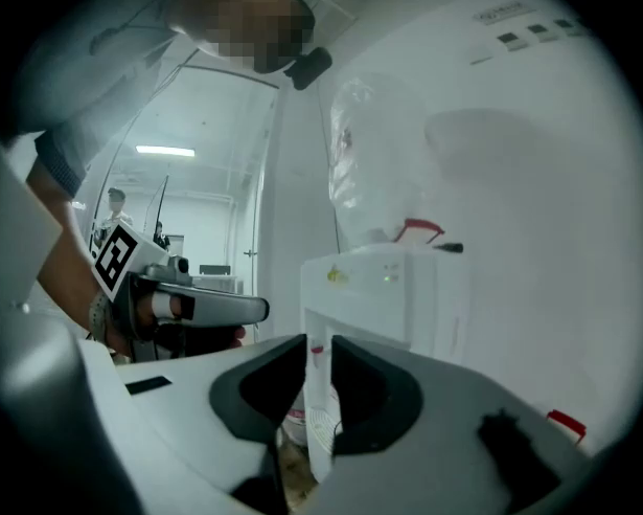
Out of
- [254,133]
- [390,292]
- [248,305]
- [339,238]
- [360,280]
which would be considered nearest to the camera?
[248,305]

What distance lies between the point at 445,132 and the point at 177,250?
5386 mm

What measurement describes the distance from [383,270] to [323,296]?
0.143 metres

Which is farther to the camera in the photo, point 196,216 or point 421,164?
point 196,216

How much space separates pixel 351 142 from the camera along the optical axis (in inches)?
11.10

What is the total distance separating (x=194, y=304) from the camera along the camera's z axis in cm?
10.4

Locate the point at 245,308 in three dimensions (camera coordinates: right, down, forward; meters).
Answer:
(-0.063, 0.042, 0.119)

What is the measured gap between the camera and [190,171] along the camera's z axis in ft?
9.547

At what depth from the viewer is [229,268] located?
397.9 cm

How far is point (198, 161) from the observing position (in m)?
2.746

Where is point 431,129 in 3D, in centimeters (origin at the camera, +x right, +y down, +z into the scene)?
(24.3, -28.2, 24.7)

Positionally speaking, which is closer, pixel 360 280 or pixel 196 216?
pixel 360 280

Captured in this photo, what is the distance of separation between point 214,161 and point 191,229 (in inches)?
78.76

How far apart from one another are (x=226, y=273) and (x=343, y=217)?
14.668ft

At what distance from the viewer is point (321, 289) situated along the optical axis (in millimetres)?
314

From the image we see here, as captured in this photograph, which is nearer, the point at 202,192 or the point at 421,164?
the point at 421,164

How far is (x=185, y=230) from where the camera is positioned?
3.571 metres

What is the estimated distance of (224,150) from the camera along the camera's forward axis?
270.8 cm

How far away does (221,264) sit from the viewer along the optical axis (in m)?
4.006

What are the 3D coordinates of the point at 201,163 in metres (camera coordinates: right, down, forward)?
(-2.823, -2.194, 2.830)

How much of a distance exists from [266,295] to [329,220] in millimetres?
508

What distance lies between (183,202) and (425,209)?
5485mm

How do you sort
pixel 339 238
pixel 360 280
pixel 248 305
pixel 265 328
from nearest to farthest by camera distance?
pixel 248 305, pixel 360 280, pixel 339 238, pixel 265 328
